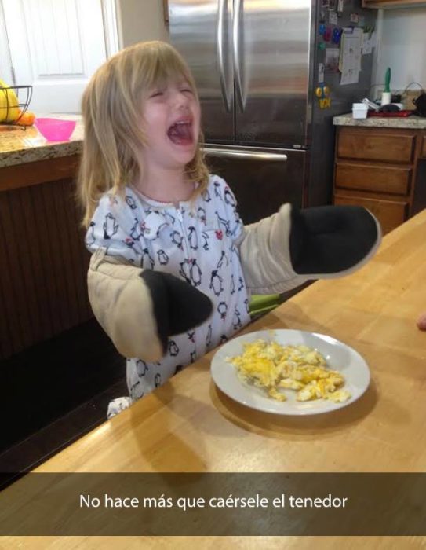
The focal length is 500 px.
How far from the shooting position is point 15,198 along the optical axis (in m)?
1.79

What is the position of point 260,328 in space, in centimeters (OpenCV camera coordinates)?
(8, 9, 86)

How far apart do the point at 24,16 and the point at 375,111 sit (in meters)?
2.32

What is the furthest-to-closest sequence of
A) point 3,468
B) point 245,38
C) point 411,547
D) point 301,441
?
point 245,38 > point 3,468 > point 301,441 > point 411,547

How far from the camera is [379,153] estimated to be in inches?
105

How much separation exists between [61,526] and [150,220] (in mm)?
545

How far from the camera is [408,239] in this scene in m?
1.17

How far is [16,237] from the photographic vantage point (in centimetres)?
183

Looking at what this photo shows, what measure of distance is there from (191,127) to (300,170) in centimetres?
190

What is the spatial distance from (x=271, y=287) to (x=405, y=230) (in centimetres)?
46

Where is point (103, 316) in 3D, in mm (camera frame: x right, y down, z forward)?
(-141, 53, 647)

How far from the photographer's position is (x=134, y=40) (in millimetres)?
3146

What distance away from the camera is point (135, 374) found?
38.9 inches

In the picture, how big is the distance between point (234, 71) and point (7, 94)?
1.27 meters

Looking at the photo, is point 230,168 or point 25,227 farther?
point 230,168

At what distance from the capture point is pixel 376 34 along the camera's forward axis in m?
3.03

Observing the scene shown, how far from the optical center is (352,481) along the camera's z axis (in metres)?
0.53

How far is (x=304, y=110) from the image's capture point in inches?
103

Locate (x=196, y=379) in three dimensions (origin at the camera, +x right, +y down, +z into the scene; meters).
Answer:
(-0.02, 0.15, 0.72)

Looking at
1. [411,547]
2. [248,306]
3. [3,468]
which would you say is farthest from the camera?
[3,468]

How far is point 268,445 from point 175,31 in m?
2.85

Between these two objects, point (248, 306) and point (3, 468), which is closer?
point (248, 306)

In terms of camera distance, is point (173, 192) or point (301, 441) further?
point (173, 192)
